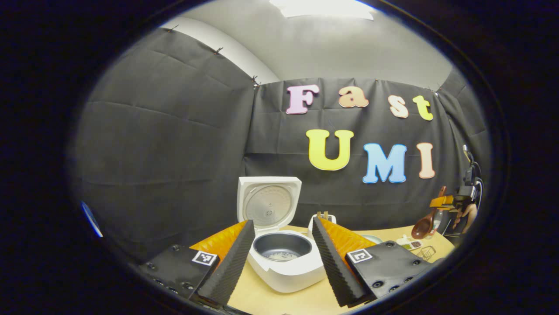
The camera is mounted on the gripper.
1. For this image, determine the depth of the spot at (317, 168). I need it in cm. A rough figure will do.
Close to 102 centimeters.
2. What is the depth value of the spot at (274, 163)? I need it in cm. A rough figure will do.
116 centimeters.
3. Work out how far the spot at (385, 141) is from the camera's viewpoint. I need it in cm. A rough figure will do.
Around 83 centimeters.
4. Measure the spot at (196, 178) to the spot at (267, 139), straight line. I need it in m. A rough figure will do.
Best guess: 0.71 meters.
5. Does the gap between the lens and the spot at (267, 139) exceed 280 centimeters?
No.
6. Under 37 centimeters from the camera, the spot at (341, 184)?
No.
